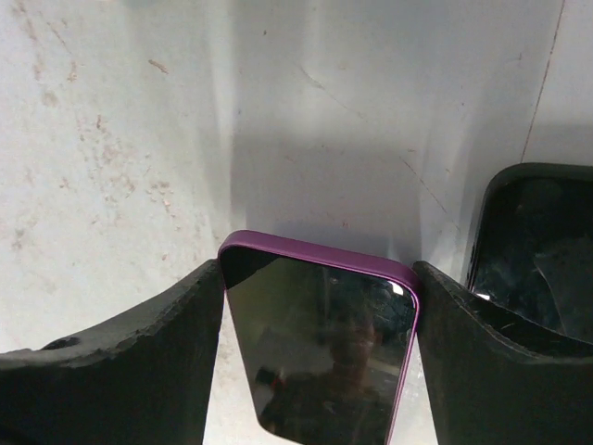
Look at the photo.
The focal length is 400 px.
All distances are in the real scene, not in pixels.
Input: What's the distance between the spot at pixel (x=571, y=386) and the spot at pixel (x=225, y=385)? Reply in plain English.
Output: As the crow flies, the spot at pixel (x=571, y=386) to the spot at pixel (x=225, y=385) is 20.0 centimetres.
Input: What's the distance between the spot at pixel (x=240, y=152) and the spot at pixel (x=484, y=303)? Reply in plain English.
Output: As the crow flies, the spot at pixel (x=240, y=152) to the spot at pixel (x=484, y=303) is 9.4 centimetres.
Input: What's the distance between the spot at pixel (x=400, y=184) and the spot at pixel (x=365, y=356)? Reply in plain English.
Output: As the crow flies, the spot at pixel (x=400, y=184) to the spot at pixel (x=365, y=356) is 7.2 centimetres.
